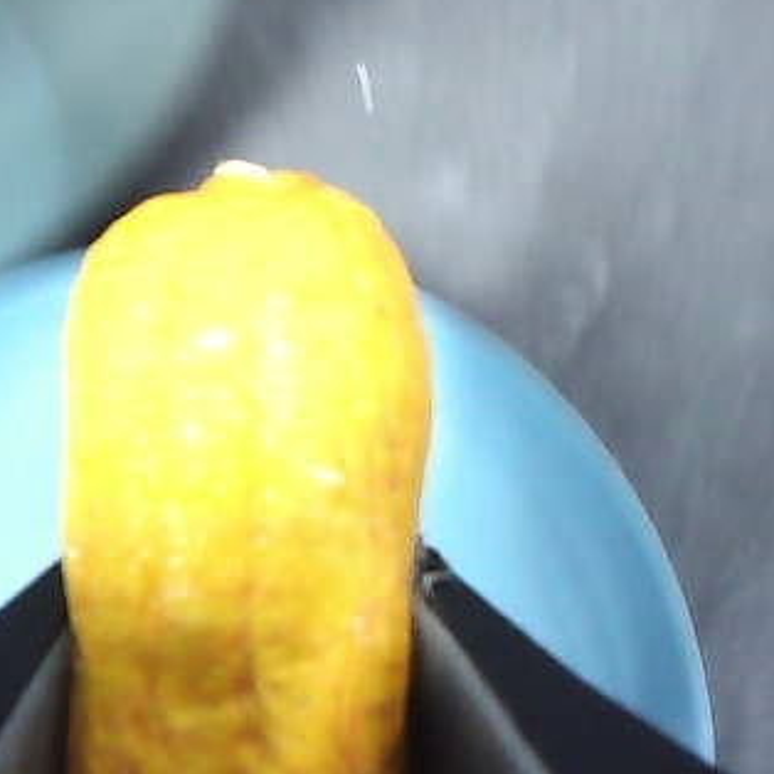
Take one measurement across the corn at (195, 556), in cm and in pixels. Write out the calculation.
Physical size ≈ 3.3 cm
Edges: (64, 555), (414, 560)
Size in pixels = √((414 - 64)² + (560 - 555)²) = 350 px
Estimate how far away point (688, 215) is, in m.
0.263
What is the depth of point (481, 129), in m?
0.277
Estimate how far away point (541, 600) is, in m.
0.232
